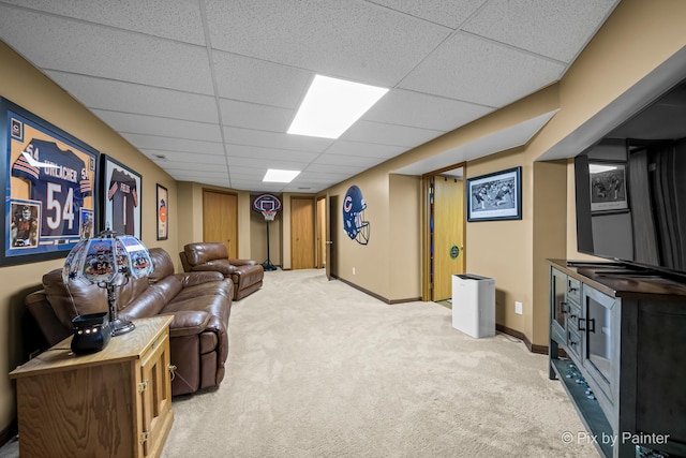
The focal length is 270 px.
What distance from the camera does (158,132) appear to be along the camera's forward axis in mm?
2797

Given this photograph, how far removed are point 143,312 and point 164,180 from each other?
10.7 feet

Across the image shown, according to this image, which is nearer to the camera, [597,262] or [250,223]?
[597,262]

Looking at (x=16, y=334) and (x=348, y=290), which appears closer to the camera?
(x=16, y=334)

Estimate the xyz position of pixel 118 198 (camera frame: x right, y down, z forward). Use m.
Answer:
(-2.37, -0.32, 2.86)

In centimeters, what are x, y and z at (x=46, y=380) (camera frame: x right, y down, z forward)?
(-128, 65, 116)

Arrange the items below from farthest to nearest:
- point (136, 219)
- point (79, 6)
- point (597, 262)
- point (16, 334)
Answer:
point (136, 219) → point (597, 262) → point (16, 334) → point (79, 6)

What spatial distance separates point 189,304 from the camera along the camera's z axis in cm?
269

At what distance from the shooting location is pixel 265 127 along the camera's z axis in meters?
2.64

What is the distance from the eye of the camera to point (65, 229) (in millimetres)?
1962

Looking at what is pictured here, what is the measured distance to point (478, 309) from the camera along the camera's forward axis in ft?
9.37

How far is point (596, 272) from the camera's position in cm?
150

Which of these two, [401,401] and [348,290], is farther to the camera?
[348,290]

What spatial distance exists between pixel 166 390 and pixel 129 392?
1.50ft

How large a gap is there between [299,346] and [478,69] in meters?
2.73

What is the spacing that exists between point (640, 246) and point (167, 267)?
4428 mm

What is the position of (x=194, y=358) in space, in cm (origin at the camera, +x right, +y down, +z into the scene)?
(-103, 90, 188)

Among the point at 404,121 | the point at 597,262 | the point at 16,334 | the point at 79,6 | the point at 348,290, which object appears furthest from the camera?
the point at 348,290

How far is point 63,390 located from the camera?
1182mm

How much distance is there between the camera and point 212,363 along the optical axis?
1.94 m

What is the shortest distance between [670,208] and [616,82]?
0.67m

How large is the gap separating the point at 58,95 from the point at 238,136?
134 centimetres

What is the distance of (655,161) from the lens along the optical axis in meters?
1.22
